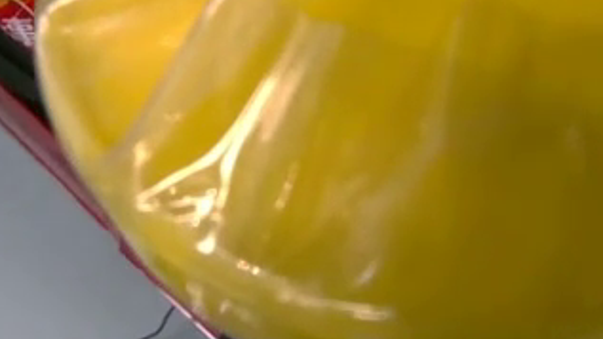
Question: Compute the depth of the spot at [25, 259] in camera coordinates. Measure in m. Round it.
Answer: 1.5

Question: Distance, the spot at [136, 338] to the spot at [25, 259] (m)? Round it.
Answer: 0.3

Question: Depth reading at the spot at [162, 315] (m)? Round it.
Answer: 1.3

Question: Tell me how far into the scene the spot at [82, 309] sits, measured from the camera. Measure in m. Round it.
Answer: 1.4

Question: 2.2 meters — is the spot at [69, 240] closer than that to the camera?
Answer: Yes

